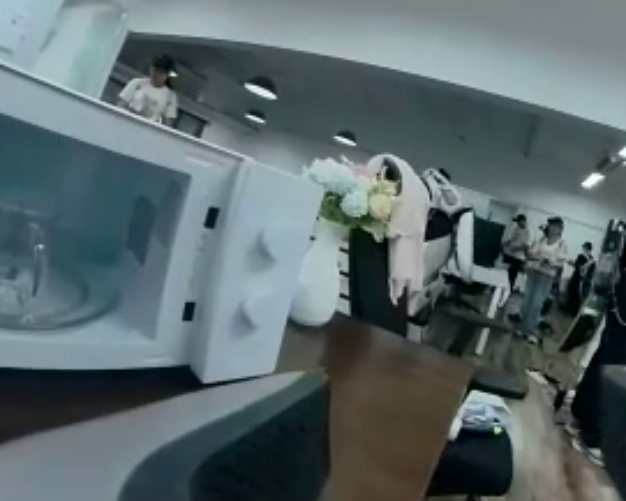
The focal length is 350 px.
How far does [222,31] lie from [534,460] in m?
4.779

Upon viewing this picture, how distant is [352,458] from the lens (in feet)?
1.169

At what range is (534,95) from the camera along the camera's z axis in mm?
2129

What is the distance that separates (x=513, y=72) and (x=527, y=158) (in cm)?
209.9

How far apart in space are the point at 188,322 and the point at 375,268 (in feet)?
2.119

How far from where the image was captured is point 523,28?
2135 mm

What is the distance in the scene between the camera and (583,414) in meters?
1.576

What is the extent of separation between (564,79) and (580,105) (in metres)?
0.258

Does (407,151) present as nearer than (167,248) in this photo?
No

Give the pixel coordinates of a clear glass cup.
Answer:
[15,259]

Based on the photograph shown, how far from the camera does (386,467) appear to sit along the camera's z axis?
13.65 inches

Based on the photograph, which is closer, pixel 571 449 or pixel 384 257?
pixel 384 257

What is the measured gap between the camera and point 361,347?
67.0 centimetres

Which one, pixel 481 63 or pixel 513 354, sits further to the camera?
pixel 513 354

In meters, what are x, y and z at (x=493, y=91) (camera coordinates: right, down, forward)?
(1.336, -1.273, 2.303)

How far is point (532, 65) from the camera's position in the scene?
2123 mm

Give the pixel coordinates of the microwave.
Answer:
[58, 234]

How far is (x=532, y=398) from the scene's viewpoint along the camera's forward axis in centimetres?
216.6

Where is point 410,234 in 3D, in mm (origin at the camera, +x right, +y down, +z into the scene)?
(286, -46, 1037)
